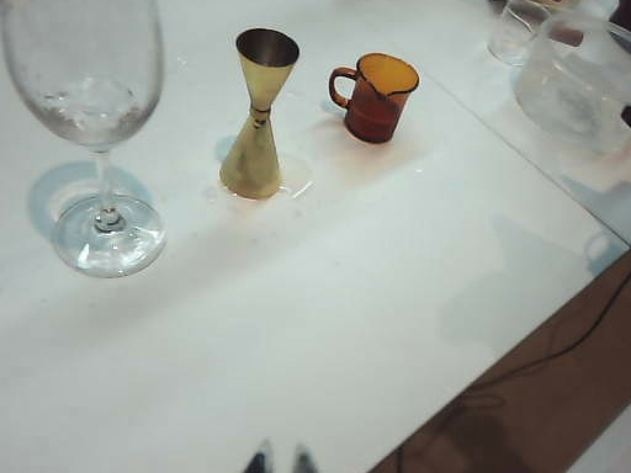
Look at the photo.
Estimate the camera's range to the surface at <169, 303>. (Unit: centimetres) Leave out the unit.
38
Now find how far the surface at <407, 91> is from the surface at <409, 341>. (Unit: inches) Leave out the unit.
9
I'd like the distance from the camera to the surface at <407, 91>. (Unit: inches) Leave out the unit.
19
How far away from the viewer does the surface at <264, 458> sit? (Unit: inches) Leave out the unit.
13
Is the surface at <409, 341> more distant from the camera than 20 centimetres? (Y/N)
Y
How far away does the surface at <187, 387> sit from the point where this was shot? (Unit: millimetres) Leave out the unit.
351
